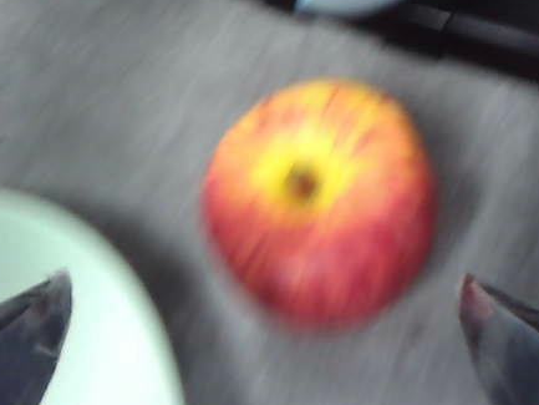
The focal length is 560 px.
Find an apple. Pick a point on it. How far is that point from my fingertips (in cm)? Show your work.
Where the fingertips would meet: pixel (268, 289), depth: about 13.4 cm
Apple: pixel (318, 195), depth: about 15.1 cm
Forward = object depth - fingertip depth = 15.1 - 13.4 = 1.7 cm
Right of the fingertips: about 1.3 cm
Down from the fingertips: about -2.2 cm
Distance = sqrt(forward^2 + right^2 + down^2) = sqrt(1.7^2 + 1.3^2 + (-2.2)^2) = 3.1 cm
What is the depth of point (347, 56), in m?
0.23
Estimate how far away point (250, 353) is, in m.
0.20
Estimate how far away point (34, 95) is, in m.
0.26
